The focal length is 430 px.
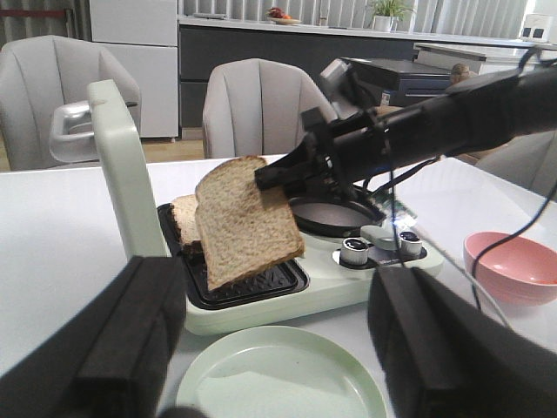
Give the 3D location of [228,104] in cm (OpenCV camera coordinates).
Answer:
(-16.8, -28.1, 141.8)

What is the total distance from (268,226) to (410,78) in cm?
190.9

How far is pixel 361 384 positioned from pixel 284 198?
192 millimetres

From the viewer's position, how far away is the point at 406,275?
104 mm

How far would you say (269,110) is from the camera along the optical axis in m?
1.50

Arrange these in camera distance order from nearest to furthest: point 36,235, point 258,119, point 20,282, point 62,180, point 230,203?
point 230,203 < point 20,282 < point 36,235 < point 62,180 < point 258,119

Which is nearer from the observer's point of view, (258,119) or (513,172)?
(513,172)

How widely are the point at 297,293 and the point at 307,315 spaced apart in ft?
0.22

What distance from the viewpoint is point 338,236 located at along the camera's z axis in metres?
0.57

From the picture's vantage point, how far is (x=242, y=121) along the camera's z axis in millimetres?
1463

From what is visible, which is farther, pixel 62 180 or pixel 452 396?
pixel 62 180

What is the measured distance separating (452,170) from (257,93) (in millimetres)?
724

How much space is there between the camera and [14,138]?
4.727 ft

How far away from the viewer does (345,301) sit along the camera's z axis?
495 millimetres

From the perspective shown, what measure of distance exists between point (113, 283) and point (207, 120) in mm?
1283

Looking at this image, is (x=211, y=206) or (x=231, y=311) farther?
(x=211, y=206)

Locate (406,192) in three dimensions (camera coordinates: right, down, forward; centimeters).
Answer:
(26.8, 0.7, 89.7)

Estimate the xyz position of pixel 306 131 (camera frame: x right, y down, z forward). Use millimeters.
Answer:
(26, -54, 396)

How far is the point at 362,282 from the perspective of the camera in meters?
0.49

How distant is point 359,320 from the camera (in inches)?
20.12

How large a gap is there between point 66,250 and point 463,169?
0.90 metres

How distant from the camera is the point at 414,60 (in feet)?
8.91

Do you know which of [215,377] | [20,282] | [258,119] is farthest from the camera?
[258,119]
